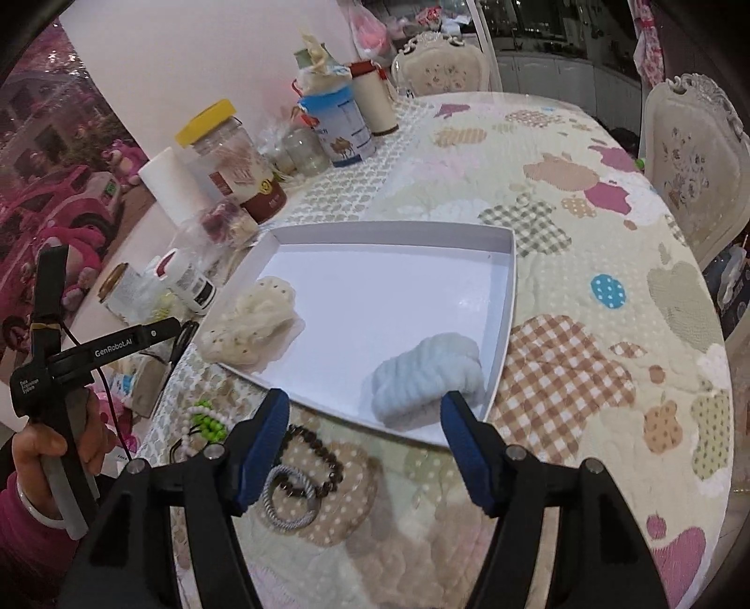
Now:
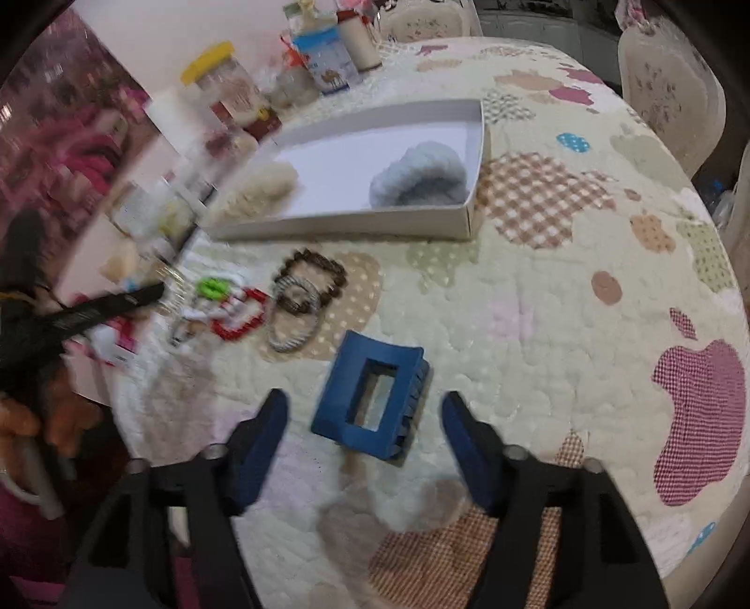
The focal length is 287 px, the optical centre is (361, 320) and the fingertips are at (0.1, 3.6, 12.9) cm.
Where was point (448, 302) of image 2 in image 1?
[437, 522]
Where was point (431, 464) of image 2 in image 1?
out of view
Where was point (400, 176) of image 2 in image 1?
[406, 399]
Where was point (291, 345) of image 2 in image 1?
[288, 526]
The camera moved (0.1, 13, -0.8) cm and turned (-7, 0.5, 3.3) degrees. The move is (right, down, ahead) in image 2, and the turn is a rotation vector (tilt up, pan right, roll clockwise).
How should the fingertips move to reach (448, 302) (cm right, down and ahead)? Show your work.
Match in image 1: (437, 522)
Lens distortion: too large to triangulate
Depth by eye ≈ 18.5 cm
Right of the camera ≈ 5.8 cm
Down from the camera ≈ -1.2 cm
Offset = (right, down, depth) - fingertips = (5.8, -1.2, 18.5) - (0.1, 3.6, 12.9) = (5.7, -4.8, 5.6) cm
Would closing now pinch that exact spot? no
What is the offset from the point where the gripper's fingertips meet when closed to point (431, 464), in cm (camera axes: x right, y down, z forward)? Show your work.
Match in image 1: out of view, so can't triangulate
Depth by eye ≈ 14.4 cm
Right of the camera ≈ 4.0 cm
Down from the camera ≈ 8.1 cm
Offset = (right, down, depth) - fingertips = (4.0, 8.1, 14.4) - (0.1, 3.6, 12.9) = (3.9, 4.5, 1.5) cm
Would closing now pinch that exact spot? no
